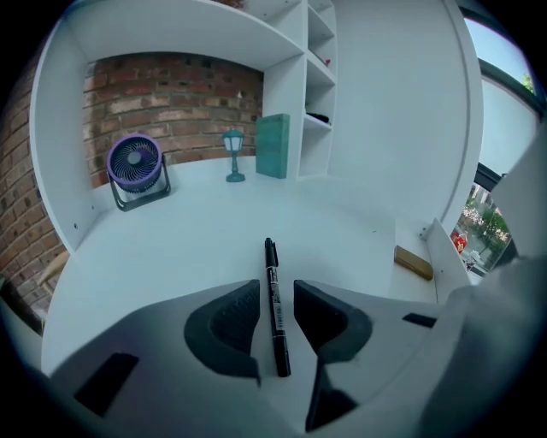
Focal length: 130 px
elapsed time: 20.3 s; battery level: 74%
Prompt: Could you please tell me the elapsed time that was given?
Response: The elapsed time is 20.3 s.

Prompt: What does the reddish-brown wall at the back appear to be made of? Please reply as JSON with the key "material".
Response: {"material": "brick"}

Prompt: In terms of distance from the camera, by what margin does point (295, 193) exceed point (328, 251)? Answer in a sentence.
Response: The depth gap between point (328, 251) and the farther point (295, 193) is 0.197 metres.

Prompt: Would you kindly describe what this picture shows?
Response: A dark gripper is positioned over a black marker on a white desk, with a purple fan, a small teal lantern-shaped object and a teal rectangular object further back, near a brick wall and white shelves.

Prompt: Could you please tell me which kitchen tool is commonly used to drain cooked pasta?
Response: A colander

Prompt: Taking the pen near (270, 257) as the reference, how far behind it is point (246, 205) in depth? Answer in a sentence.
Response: The camera's distance to point (246, 205) is greater than its distance to the pen near (270, 257) by 0.137 metres.

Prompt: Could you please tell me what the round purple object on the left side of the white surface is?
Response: It is a small fan on a stand.

